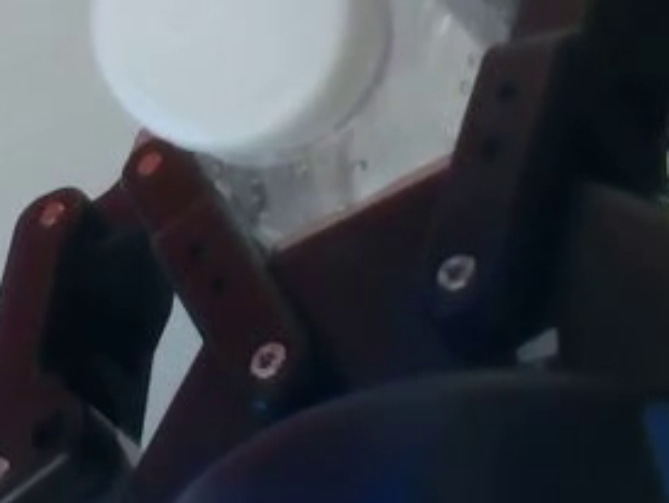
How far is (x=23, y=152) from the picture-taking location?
0.692 meters

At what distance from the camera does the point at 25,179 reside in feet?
2.330

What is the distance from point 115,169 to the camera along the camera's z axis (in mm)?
715

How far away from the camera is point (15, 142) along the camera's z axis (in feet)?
2.249

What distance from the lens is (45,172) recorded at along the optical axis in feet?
2.320

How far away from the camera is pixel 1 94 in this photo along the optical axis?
65.4 centimetres

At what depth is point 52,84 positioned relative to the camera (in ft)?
2.141
